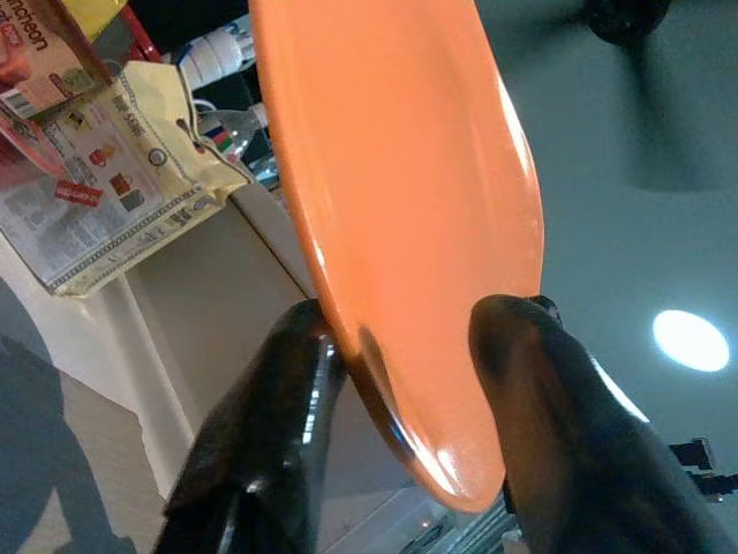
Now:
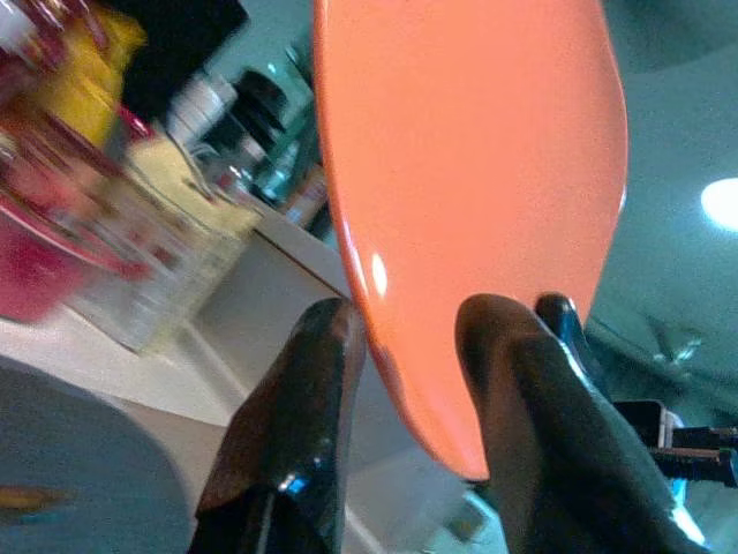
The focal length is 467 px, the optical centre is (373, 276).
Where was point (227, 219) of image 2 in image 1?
[208, 172]
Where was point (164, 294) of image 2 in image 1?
[106, 231]
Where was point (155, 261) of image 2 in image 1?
[109, 189]
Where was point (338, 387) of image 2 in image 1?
on the gripper
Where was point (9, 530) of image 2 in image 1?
out of view
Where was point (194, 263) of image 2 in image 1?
[155, 208]
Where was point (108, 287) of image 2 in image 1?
[42, 202]
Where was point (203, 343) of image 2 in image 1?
[131, 303]
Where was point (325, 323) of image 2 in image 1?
on the gripper
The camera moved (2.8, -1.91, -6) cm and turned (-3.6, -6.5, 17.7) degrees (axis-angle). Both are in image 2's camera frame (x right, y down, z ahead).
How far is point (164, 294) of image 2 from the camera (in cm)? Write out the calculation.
Match in image 1: (106, 231)
Lens distortion: small
With the camera's turn undone = (106, 231) rotated by (3.6, 6.5, -17.7) degrees = (166, 276)
Shift in y = 276 - 294 = -18 px
Pixels from centre = 276 - 276 = 0 px
Depth = (focal length * move down - pixels from centre * move ahead) / shift = (467 * (-1.91) - 0 * (-6)) / (-18) = (-891.97 - 0) / (-18) = -891.97 / (-18) = 49.6 cm
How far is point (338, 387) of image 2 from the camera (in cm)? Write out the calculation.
Match in image 1: it moves with the camera, so can't triangulate
Depth by eye: about 7.0 cm
